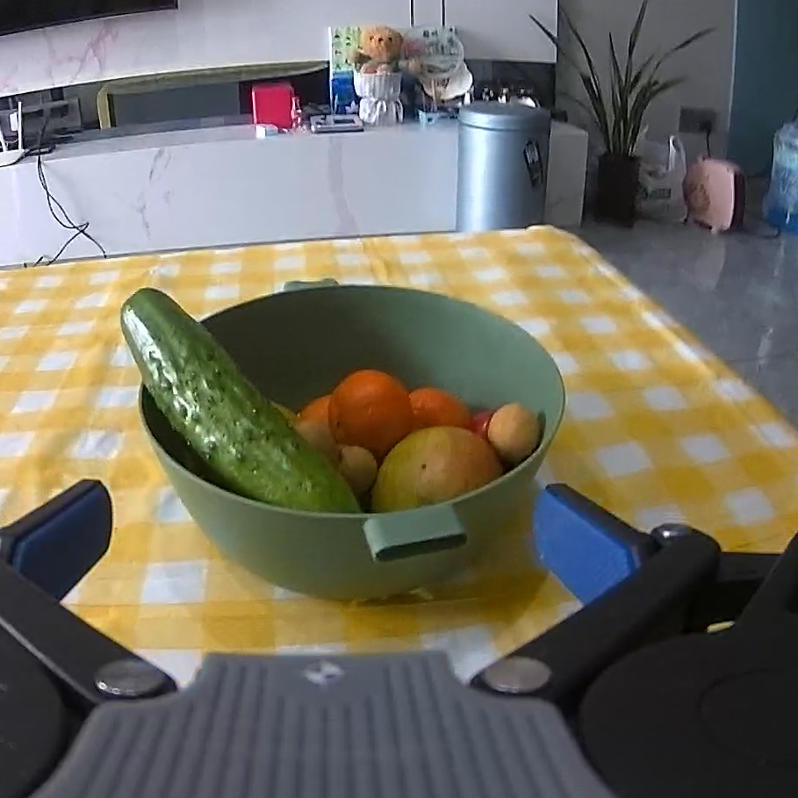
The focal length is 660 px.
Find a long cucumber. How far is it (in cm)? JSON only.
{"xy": [231, 420], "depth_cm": 25.9}
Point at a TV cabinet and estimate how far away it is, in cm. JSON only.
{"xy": [161, 197], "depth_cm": 181.7}
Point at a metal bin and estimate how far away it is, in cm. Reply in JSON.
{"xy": [503, 166], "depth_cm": 161.5}
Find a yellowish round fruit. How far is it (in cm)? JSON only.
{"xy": [437, 466], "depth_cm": 27.7}
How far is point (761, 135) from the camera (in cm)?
211.1
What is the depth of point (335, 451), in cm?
30.4
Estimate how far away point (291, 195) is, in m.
1.85
